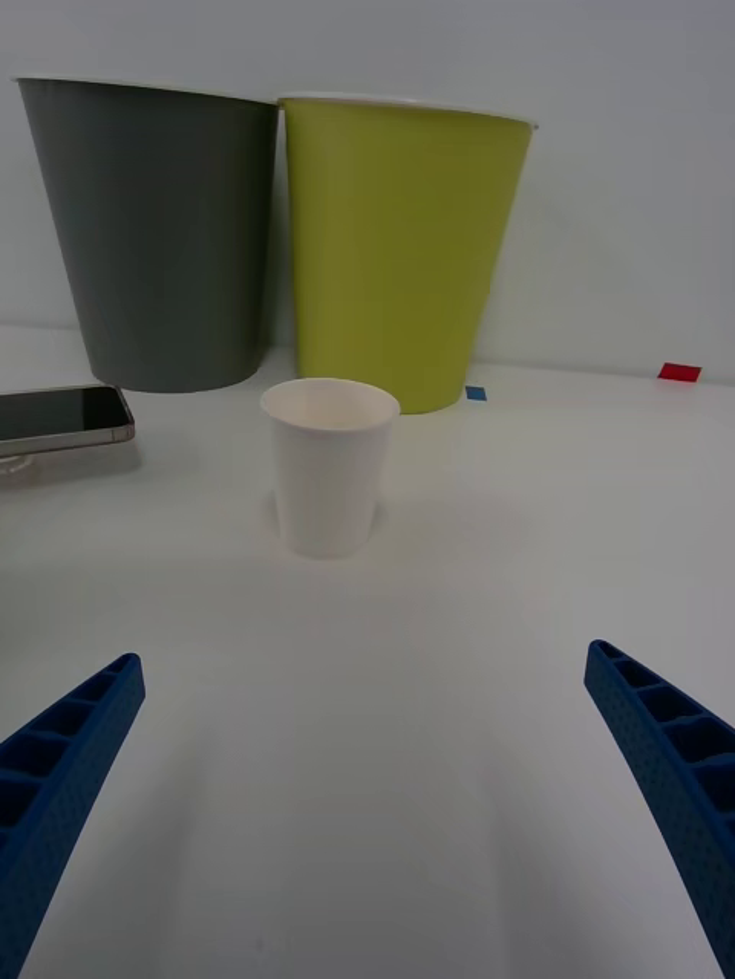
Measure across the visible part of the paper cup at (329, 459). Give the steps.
Actual size ≈ 10.1 cm
Edge pixels: (329, 378), (329, 559)
Size in the image = 559 − 378 = 181 px
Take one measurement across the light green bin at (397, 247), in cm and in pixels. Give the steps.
Actual size ≈ 16.8 cm
Edge pixels: (291, 244), (493, 270)
Size in the image = √((493 − 291)² + (270 − 244)²) = 204 px
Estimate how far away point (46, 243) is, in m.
0.64
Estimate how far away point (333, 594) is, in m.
0.31
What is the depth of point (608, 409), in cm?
57.9
